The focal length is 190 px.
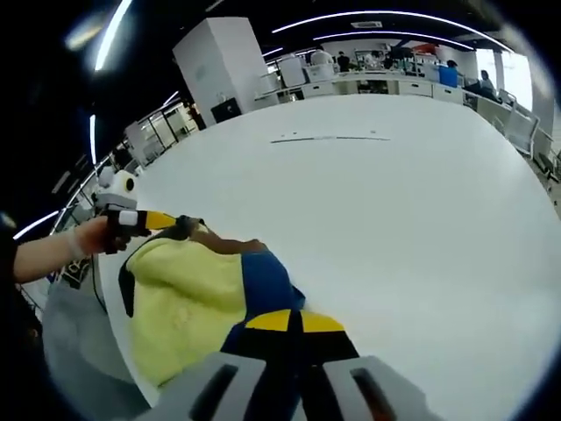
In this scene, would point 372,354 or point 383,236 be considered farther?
point 383,236

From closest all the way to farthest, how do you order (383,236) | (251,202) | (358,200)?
(383,236)
(358,200)
(251,202)

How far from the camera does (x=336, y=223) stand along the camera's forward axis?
0.669 feet

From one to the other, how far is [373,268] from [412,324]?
0.210 ft

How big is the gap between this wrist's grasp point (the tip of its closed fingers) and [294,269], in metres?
0.06

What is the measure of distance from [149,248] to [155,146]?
6.09m

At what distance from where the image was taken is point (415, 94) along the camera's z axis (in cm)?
126.6

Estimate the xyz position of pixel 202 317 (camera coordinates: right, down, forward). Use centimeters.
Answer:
(-6.8, 7.1, 11.6)

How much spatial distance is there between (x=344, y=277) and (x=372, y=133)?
327 millimetres

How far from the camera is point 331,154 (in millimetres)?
313

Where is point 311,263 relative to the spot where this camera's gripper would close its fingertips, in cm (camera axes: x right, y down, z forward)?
(0.9, -1.6, 5.2)

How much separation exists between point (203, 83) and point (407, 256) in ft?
10.85

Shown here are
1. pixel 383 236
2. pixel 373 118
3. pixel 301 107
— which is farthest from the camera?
pixel 301 107

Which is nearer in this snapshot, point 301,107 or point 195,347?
point 195,347

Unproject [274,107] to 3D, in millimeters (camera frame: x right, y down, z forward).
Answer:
(-88, -626, 847)

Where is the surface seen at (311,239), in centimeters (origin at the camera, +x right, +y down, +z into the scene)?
(2.2, 1.6, 20.0)

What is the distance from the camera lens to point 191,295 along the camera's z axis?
12.4 cm

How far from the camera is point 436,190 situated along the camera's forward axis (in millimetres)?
187

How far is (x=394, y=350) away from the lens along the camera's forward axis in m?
0.10

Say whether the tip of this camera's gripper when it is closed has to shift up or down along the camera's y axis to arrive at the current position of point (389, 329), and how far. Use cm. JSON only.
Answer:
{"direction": "down", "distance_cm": 2.8}

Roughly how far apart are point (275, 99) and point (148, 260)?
9.654 ft

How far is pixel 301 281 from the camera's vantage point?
0.556 feet

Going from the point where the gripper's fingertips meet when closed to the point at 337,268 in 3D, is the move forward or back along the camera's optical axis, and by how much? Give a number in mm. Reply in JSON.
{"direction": "forward", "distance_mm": 39}

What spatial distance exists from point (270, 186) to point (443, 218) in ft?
0.84

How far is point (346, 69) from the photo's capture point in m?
3.40

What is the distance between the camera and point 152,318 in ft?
0.34

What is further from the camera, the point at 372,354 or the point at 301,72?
the point at 301,72
